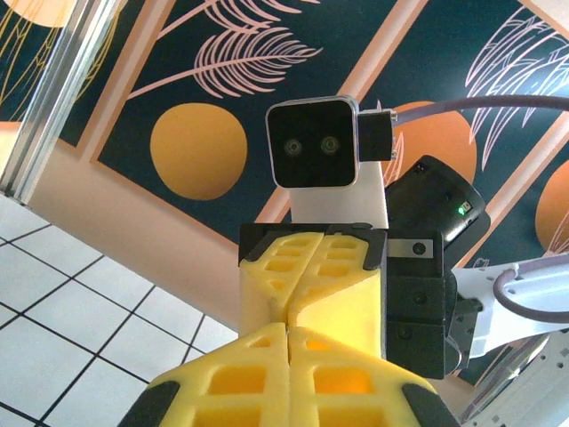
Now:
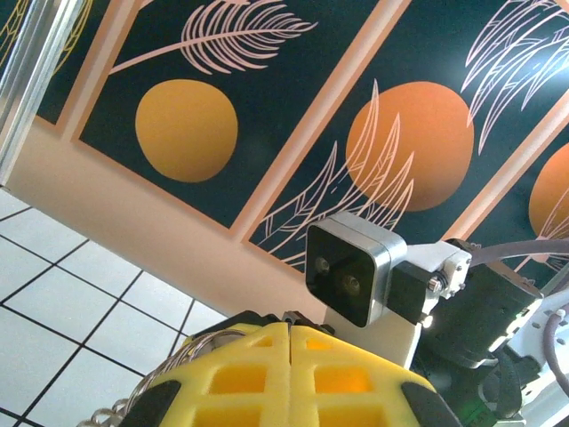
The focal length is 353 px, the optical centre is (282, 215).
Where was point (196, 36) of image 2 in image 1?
[208, 63]
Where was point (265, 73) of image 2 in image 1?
[273, 96]
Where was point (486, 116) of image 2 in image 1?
[488, 134]
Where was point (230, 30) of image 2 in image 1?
[240, 57]
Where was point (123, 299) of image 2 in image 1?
[136, 312]
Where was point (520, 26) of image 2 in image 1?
[516, 47]
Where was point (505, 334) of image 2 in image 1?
moved
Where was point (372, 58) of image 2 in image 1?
[374, 80]
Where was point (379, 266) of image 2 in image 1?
moved
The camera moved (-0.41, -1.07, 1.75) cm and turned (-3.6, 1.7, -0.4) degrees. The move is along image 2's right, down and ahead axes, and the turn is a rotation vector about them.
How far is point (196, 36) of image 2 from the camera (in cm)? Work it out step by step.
In image 1: (208, 63)
Lens distortion: small
Corrected for the turn = (208, 63) rotated by (3.6, -1.7, 0.4) degrees = (196, 34)
Disparity in y = 34 − 36 = -2 px, too small to triangulate
Depth ≈ 56.3 cm
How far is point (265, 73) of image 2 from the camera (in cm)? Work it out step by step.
In image 1: (273, 96)
Lens distortion: small
Corrected for the turn = (273, 96) rotated by (3.6, -1.7, 0.4) degrees = (263, 70)
Disparity in y = 70 − 73 = -3 px, too small to triangulate
Depth ≈ 58.1 cm
